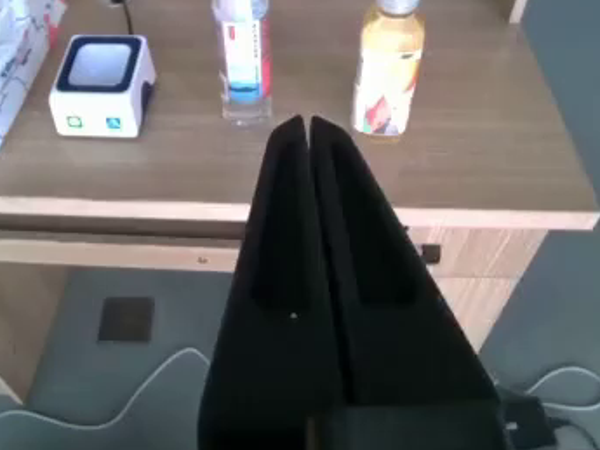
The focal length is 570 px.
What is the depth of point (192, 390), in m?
1.13
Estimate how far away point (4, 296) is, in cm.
106.0
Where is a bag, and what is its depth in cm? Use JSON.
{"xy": [6, 13], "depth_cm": 69.6}
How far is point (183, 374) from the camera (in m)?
1.15
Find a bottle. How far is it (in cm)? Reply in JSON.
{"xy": [242, 4], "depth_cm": 53.6}
